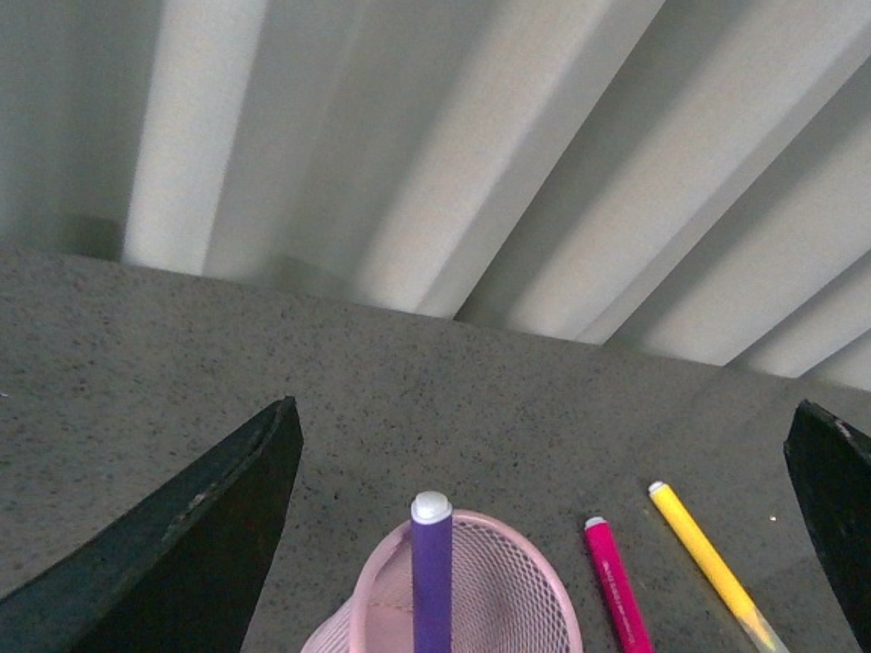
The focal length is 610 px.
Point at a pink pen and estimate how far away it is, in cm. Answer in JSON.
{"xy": [616, 588], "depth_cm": 36.3}
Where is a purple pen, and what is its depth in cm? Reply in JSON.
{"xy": [431, 513], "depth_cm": 20.8}
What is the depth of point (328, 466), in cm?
34.0
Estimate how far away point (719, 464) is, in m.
0.526
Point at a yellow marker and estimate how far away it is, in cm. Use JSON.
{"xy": [673, 510], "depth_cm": 44.1}
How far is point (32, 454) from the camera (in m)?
0.272
